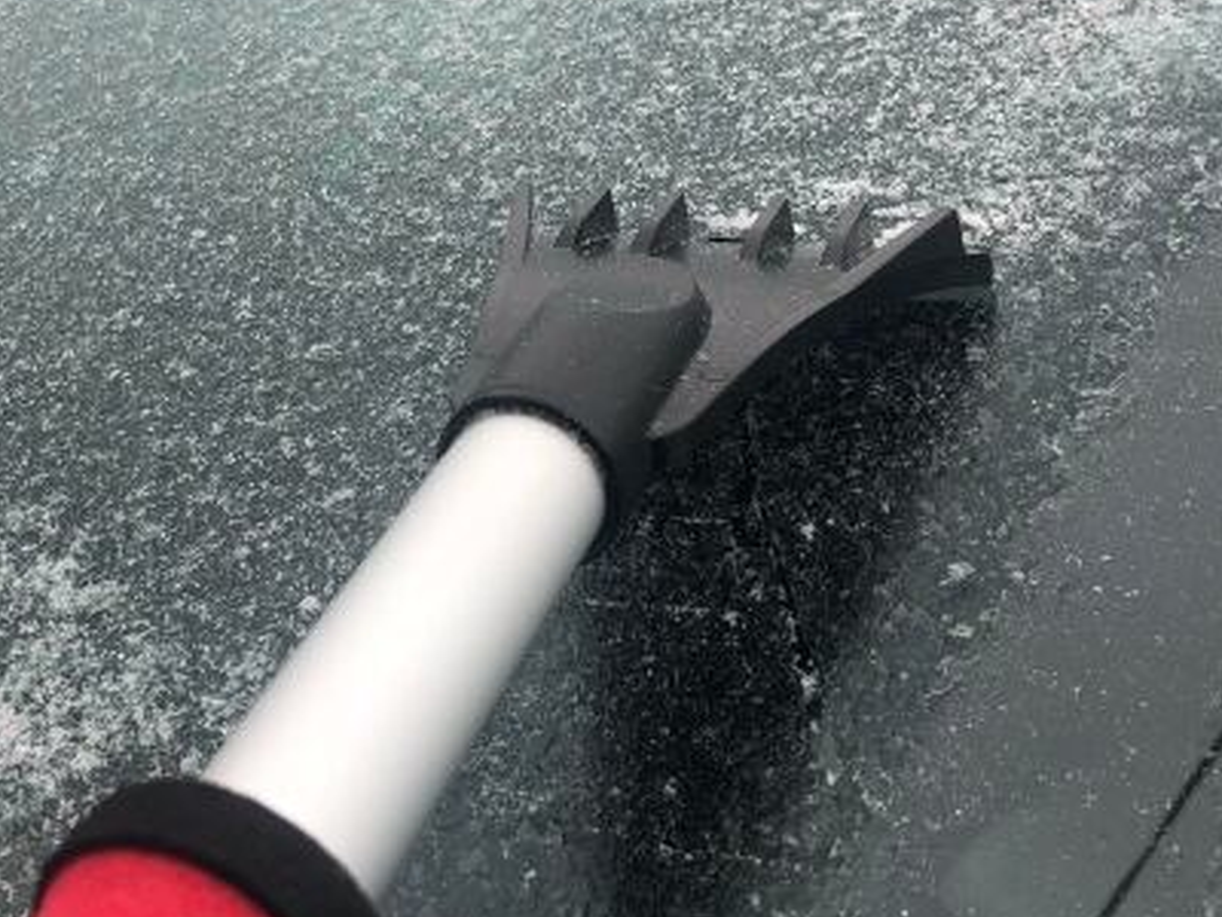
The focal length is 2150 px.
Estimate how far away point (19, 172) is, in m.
0.530
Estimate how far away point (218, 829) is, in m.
0.270
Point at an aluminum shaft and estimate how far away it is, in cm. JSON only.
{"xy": [420, 646], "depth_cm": 31.2}
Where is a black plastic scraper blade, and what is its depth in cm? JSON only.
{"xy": [682, 319], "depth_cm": 37.4}
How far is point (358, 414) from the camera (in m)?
0.443
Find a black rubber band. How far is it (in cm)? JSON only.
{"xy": [270, 887], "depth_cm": 26.7}
